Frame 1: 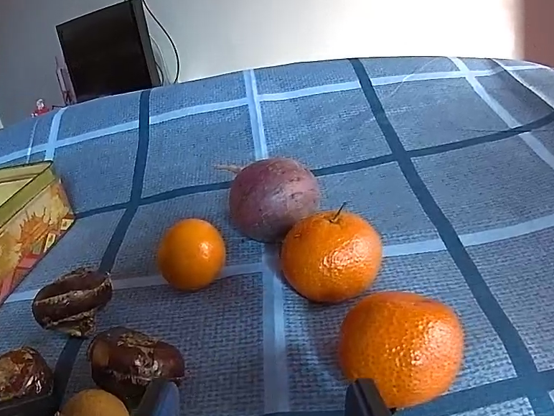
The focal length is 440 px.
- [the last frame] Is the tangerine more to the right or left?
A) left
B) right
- A
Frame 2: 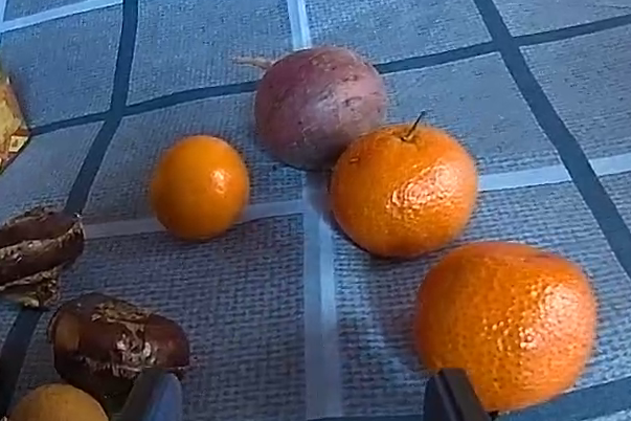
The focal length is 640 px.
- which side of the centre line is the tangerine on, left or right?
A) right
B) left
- B
